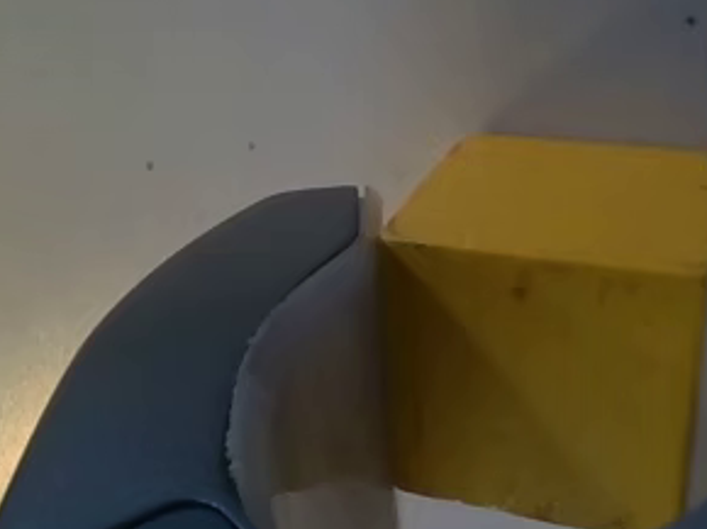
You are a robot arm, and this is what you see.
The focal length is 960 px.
In this picture, how far from the camera is the yellow cube at x=547, y=264? (Unit: mm) Roughly is fine.
106 millimetres

How wide is the yellow cube at x=547, y=264 where the fingers would close on it? (Unit: mm) Roughly is fine.
36 millimetres

